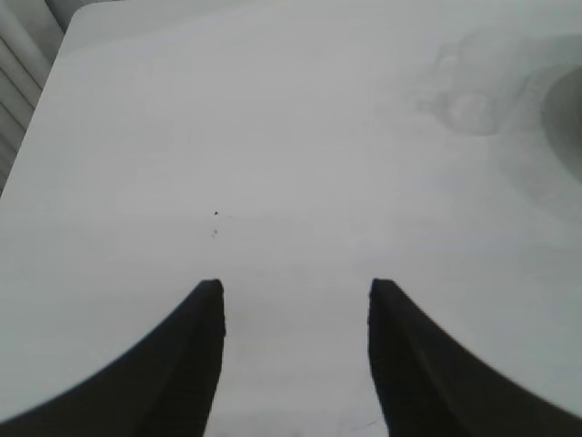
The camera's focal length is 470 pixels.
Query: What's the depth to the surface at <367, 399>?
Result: 320 mm
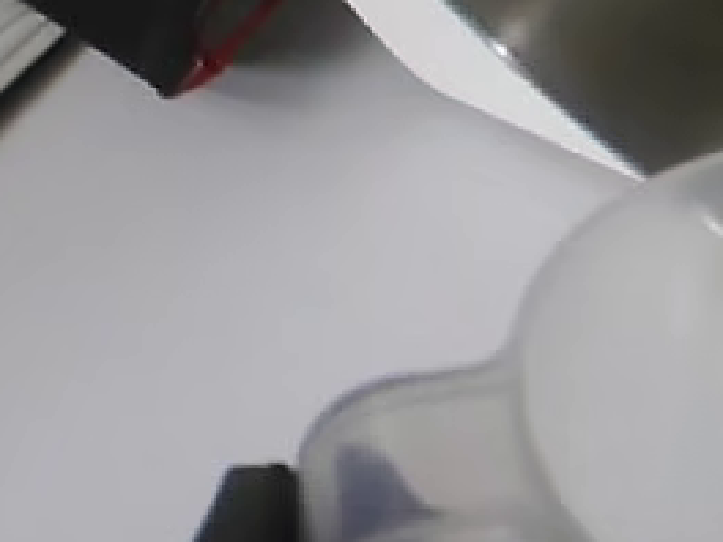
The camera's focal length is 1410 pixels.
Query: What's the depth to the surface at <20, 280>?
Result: 767 mm
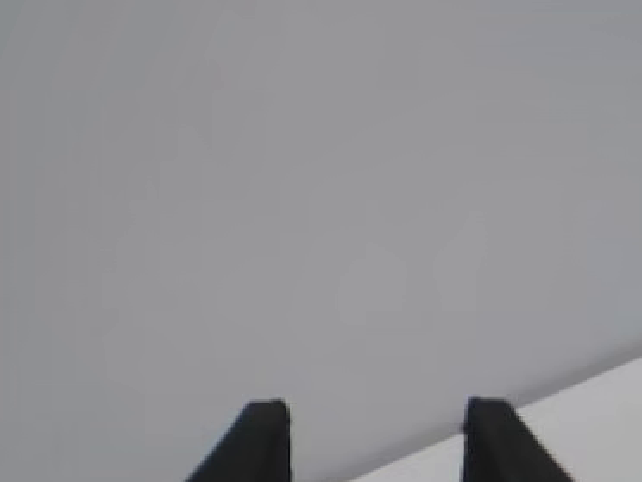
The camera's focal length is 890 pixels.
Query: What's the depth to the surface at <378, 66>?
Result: 376 mm
